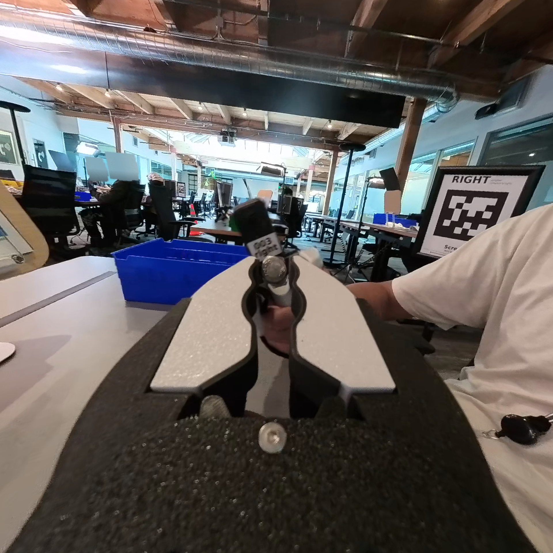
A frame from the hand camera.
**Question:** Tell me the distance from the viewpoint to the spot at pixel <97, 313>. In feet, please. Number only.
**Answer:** 1.4

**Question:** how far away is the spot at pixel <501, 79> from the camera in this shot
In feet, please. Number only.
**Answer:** 10.6

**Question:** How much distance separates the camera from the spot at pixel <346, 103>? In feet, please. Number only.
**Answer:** 12.1

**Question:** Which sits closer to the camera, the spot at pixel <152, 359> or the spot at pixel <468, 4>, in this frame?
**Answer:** spot at pixel <152, 359>

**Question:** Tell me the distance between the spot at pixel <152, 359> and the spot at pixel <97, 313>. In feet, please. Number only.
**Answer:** 1.5

